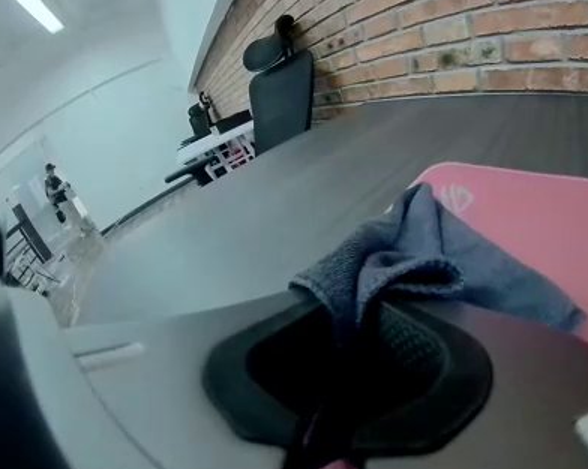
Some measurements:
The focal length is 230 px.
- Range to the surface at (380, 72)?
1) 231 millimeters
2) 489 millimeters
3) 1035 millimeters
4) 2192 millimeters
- 2) 489 millimeters
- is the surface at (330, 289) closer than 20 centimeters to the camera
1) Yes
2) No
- 1) Yes
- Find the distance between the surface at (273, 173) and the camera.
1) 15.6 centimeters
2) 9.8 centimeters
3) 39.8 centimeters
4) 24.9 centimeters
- 3) 39.8 centimeters
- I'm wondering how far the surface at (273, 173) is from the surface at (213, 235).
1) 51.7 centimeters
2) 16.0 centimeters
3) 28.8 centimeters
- 2) 16.0 centimeters
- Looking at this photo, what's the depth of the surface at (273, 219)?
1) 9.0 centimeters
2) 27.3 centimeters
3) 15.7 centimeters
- 2) 27.3 centimeters
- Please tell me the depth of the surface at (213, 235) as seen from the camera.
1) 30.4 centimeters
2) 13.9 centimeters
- 1) 30.4 centimeters
